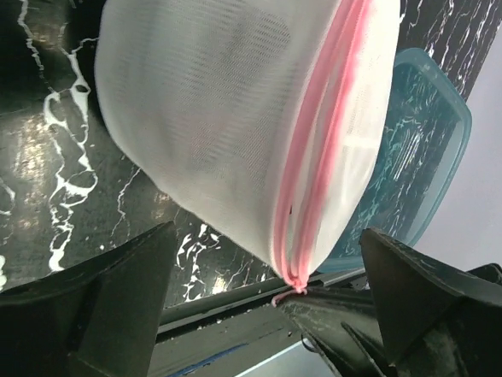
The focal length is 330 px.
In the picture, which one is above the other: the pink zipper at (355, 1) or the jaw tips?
The pink zipper at (355, 1) appears above the jaw tips in the picture.

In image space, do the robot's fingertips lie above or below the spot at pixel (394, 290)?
The robot's fingertips appear above the spot at pixel (394, 290) in the image.

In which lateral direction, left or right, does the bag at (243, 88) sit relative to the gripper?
Left for the bag at (243, 88).

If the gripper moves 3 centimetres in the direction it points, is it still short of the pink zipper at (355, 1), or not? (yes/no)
yes

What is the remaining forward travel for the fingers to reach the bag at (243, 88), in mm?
37 millimetres ahead.

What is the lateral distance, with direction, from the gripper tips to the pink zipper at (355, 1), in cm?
3.0 centimetres right to line up with the pink zipper at (355, 1).

